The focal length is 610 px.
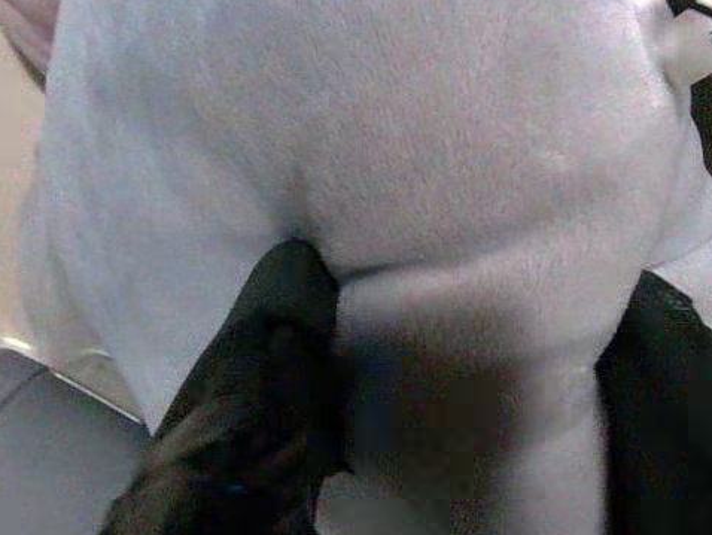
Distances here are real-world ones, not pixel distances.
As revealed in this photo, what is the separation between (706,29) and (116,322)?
14.5 cm

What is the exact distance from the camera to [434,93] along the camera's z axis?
0.202 feet

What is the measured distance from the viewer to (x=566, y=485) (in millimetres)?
70

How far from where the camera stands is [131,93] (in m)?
0.109

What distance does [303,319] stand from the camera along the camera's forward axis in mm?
70

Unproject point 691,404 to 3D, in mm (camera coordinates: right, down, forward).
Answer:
(34, 14, 60)

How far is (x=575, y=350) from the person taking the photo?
2.63 inches

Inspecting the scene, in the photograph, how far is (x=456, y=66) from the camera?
2.38 inches

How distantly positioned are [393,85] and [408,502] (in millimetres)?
52

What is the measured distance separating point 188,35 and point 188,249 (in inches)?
1.67

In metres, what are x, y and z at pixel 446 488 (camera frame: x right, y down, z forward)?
(0.011, 0.027, 0.075)

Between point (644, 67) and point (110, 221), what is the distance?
119 mm

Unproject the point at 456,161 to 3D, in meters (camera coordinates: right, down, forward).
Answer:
(0.011, -0.011, 0.062)

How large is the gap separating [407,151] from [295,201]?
0.064 feet

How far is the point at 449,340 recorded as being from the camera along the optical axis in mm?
68

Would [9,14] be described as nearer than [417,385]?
No

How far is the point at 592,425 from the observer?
0.070m

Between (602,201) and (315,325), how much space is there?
0.115 ft

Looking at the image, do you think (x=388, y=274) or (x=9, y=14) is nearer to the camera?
(x=388, y=274)

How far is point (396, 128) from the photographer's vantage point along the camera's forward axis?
64 millimetres
